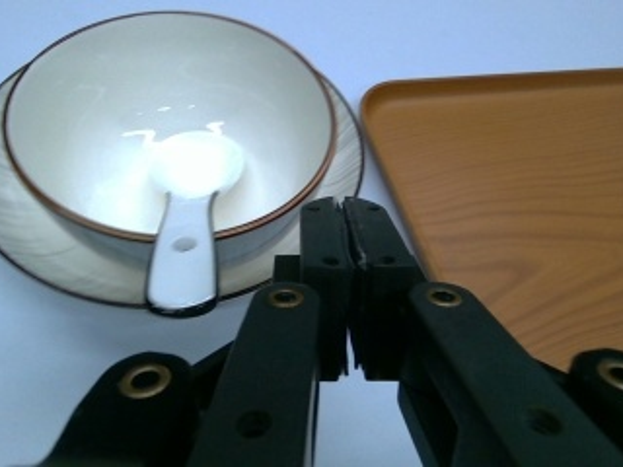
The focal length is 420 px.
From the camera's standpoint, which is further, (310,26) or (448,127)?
(310,26)

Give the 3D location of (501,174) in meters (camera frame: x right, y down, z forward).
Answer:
(0.111, -0.035, 0.246)

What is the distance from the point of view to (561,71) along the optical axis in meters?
0.305

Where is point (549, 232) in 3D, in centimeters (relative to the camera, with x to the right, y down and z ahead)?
(12.9, 0.0, 22.7)

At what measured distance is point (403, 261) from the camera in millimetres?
84

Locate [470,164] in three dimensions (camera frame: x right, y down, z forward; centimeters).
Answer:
(9.3, -4.1, 24.8)

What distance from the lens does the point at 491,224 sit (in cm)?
22.4

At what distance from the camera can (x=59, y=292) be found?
172mm

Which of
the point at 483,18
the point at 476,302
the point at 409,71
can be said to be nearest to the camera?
the point at 476,302

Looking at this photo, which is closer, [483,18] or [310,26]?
[310,26]

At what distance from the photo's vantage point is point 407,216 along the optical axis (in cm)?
21.8

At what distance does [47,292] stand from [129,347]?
0.044 metres

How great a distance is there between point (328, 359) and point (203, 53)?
15.4 cm

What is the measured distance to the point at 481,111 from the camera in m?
0.278

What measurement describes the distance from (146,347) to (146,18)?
5.37 inches

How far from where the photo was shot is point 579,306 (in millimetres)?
204

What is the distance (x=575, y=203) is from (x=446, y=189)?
0.078 m

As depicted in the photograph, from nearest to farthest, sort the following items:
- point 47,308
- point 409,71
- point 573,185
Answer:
1. point 47,308
2. point 573,185
3. point 409,71

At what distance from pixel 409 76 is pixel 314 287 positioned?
9.94 inches

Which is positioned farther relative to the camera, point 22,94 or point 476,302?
point 22,94

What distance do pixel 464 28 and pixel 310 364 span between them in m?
0.353

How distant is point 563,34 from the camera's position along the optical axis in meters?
0.356

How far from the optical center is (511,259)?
0.213 metres
